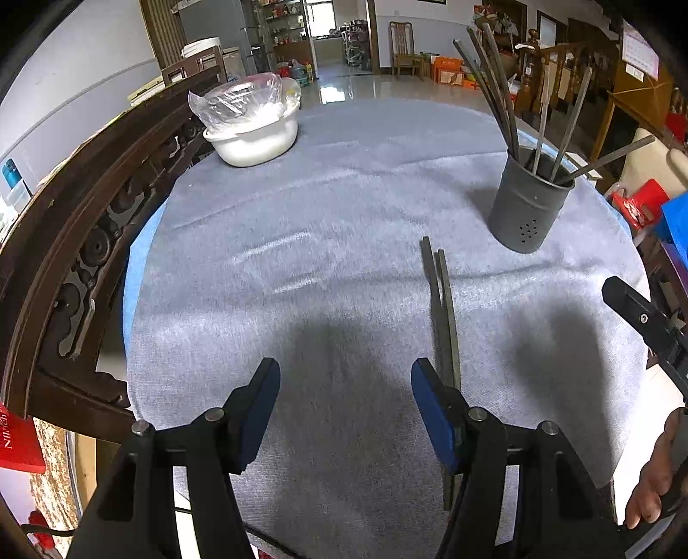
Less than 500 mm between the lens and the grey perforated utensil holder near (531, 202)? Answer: yes
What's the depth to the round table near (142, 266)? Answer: The depth is 291 mm.
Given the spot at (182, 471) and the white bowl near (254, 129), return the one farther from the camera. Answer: The white bowl near (254, 129) is more distant.
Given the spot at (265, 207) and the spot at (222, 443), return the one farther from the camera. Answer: The spot at (265, 207) is deeper.
